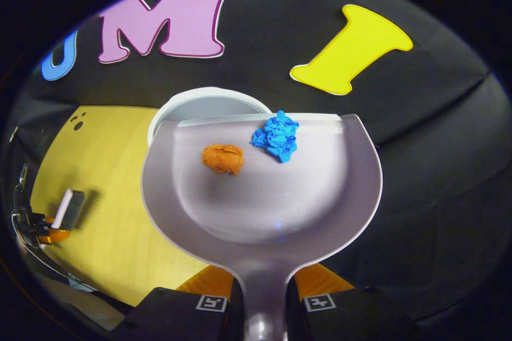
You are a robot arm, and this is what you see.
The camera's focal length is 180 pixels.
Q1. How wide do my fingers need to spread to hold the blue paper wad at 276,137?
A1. Just about 4.0 centimetres.

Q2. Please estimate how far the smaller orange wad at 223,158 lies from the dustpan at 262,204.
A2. Best guess: 6.2 centimetres.

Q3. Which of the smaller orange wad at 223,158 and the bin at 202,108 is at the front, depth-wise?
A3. Should be the smaller orange wad.

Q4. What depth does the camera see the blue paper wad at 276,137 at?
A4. The depth is 16.3 centimetres.

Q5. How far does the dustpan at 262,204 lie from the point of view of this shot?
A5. 16.1 centimetres, roughly.

